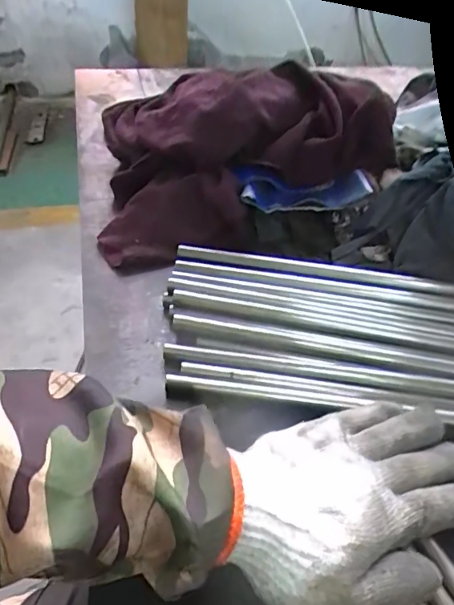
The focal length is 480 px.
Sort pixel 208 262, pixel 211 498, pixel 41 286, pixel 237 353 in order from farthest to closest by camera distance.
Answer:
pixel 41 286, pixel 208 262, pixel 237 353, pixel 211 498

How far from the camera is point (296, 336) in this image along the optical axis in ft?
1.327

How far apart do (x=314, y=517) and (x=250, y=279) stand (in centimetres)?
23.9

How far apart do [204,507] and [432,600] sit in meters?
0.160

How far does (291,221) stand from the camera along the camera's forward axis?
19.61 inches

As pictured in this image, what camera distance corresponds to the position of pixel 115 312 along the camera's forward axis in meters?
0.424

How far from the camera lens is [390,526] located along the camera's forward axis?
0.890 feet

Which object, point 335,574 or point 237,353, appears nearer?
point 335,574

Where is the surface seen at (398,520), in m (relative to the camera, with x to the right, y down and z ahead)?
(0.100, 0.127, 0.277)

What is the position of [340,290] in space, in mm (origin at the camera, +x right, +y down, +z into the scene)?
(107, -12, 447)

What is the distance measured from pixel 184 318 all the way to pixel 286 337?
0.088 meters

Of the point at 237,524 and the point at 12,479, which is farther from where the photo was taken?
the point at 237,524

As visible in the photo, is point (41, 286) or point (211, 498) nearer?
point (211, 498)

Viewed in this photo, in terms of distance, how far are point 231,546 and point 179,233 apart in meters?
0.313

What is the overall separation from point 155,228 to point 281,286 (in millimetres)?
147

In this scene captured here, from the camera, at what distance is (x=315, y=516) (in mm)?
258

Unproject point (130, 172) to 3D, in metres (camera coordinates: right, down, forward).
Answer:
(-0.109, -0.146, 0.537)

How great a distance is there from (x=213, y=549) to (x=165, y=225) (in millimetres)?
342

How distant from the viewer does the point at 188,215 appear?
48.3cm

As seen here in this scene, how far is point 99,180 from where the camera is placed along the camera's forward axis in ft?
1.860

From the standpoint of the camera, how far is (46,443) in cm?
21.2

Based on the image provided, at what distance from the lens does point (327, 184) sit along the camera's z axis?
0.518 meters

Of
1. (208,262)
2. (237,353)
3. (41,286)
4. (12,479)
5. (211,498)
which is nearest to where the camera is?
(12,479)
